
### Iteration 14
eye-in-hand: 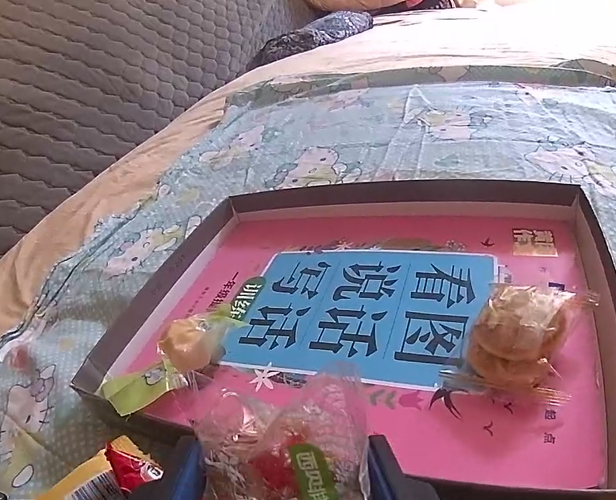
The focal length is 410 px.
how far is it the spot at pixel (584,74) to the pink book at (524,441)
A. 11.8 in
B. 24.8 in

B. 24.8 in


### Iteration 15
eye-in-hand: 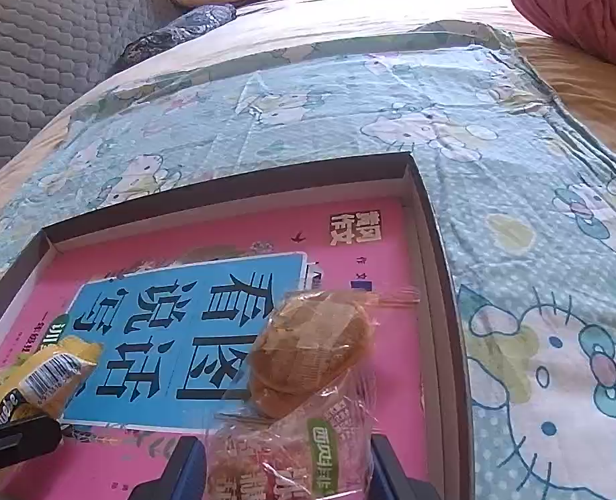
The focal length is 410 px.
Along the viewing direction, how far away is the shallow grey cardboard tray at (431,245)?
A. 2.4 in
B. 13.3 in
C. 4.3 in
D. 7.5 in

D. 7.5 in

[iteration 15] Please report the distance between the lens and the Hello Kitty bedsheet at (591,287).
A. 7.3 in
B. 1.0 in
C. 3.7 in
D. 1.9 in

A. 7.3 in

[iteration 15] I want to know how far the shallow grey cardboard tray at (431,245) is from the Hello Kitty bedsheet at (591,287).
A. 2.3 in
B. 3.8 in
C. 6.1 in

B. 3.8 in


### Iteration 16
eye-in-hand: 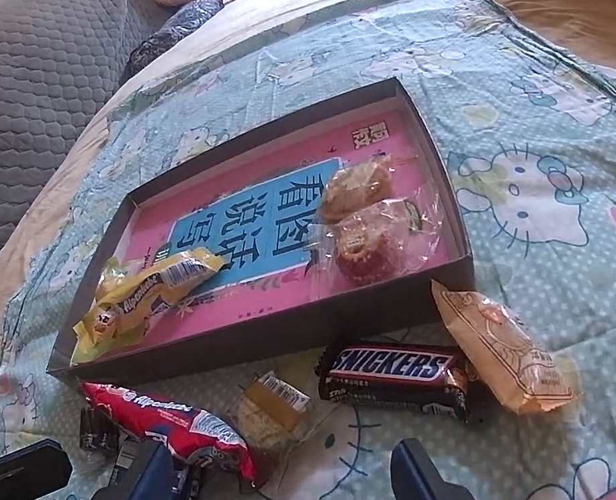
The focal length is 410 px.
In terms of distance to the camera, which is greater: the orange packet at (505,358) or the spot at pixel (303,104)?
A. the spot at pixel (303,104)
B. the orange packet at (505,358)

A. the spot at pixel (303,104)

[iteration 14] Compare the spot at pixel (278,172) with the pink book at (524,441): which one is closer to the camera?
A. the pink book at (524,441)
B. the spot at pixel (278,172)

A. the pink book at (524,441)

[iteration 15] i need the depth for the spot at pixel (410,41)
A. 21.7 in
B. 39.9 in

A. 21.7 in

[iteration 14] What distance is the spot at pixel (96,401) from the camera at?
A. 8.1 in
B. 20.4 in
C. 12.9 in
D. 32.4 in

A. 8.1 in

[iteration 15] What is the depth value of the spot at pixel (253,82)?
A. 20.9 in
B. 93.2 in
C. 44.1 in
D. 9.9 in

A. 20.9 in

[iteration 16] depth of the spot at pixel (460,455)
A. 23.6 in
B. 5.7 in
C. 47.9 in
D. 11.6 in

B. 5.7 in

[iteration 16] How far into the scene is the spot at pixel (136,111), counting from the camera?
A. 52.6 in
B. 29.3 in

B. 29.3 in

